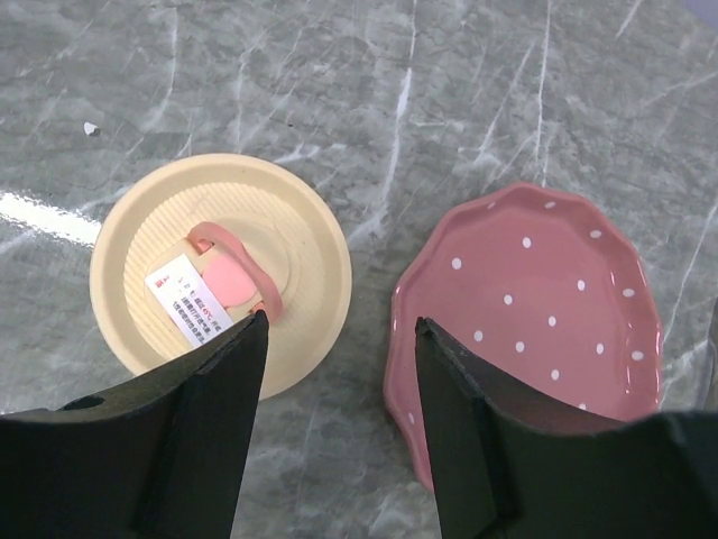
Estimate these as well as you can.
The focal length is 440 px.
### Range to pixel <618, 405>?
284 millimeters.

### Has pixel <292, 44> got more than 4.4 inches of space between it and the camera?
Yes.

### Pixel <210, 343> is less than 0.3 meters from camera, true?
Yes.

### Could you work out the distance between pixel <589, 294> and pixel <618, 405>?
75 millimeters.

